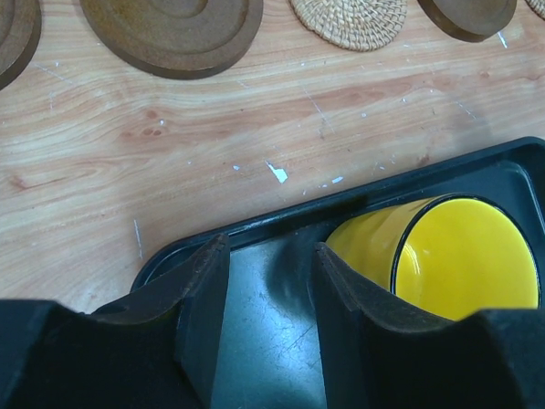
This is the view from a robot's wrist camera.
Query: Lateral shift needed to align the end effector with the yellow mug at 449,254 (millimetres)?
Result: Looks like 109 mm right.
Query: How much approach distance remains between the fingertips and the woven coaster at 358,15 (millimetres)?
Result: About 191 mm along the axis.
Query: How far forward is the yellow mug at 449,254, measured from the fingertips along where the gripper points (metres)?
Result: 0.036 m along the approach axis.
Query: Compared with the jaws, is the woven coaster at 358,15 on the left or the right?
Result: For the woven coaster at 358,15, it's right.
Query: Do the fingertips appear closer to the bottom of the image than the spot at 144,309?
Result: No.
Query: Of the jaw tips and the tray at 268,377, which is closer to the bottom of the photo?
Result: The tray at 268,377 is nearer the bottom of the photo than the jaw tips.
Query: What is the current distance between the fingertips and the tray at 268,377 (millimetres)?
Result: My estimate: 104 mm.
